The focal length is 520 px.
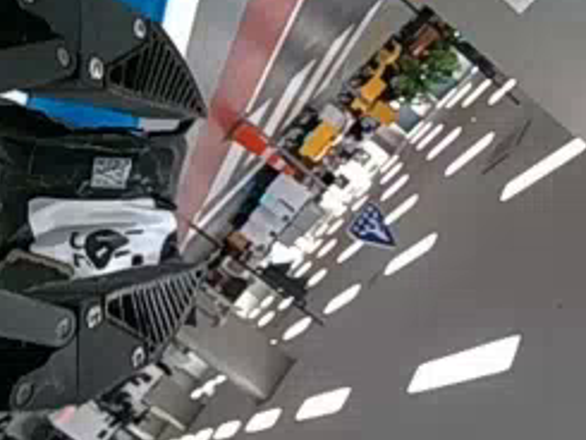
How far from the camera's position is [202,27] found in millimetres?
2829

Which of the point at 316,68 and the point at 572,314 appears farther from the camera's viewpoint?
the point at 316,68

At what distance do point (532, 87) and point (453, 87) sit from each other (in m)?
8.120

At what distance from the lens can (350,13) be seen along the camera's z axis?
5.344 metres

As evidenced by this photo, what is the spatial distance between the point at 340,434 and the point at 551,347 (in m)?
2.205

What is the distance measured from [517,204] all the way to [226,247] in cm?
536.2

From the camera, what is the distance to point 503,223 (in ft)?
14.969

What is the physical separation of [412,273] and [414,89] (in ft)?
17.982

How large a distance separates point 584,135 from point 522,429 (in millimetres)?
1546

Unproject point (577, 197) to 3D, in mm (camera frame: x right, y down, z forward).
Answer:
(2191, -170, 3709)

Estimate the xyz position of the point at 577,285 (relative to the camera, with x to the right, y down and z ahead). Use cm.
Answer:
(175.1, 41.3, 298.9)

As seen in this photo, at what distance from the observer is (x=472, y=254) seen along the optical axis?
468.4cm

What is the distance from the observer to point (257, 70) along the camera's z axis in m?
4.221

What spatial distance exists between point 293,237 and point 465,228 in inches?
162.82

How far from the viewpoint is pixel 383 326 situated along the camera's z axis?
209.77 inches

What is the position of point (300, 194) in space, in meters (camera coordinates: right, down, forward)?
(0.143, -0.406, 8.319)

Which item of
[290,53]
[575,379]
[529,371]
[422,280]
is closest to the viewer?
[575,379]

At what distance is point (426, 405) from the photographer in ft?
11.812

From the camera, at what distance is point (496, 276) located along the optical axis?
13.119 ft

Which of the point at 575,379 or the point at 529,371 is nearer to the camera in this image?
the point at 575,379

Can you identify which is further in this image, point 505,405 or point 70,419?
point 70,419

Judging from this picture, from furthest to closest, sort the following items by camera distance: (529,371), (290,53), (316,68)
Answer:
1. (316,68)
2. (290,53)
3. (529,371)

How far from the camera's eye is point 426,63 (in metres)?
9.689
